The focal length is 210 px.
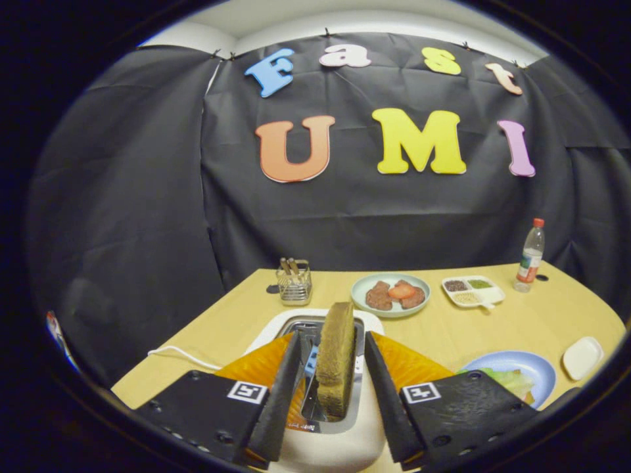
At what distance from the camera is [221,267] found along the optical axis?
86.5cm

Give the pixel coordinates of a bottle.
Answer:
(530, 256)

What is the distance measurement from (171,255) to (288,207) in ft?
1.66

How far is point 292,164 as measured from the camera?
2.506 feet

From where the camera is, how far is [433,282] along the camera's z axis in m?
0.56

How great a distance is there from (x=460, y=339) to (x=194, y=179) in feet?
3.38

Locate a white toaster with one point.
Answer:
(328,440)

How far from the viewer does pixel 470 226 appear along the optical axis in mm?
669

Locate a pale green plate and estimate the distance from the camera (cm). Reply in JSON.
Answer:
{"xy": [390, 295], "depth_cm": 48.7}

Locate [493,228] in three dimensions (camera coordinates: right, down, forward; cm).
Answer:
(72.3, -4.5, 64.0)

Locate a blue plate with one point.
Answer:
[536, 364]

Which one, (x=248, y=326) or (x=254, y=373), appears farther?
(x=248, y=326)

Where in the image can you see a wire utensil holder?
[294, 284]

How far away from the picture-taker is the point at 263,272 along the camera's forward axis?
2.679 ft

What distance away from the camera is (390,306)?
44.9 centimetres

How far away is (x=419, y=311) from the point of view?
0.42 meters

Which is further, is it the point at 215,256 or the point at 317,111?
the point at 215,256

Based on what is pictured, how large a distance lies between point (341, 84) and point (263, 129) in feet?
1.29

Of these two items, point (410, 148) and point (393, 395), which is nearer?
point (393, 395)

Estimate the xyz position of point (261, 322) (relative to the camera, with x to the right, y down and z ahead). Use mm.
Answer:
(-134, 229, 451)

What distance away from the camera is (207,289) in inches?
31.07

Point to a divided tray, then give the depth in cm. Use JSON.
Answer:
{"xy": [472, 291], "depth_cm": 42.9}

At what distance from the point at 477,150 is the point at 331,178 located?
62.0 cm
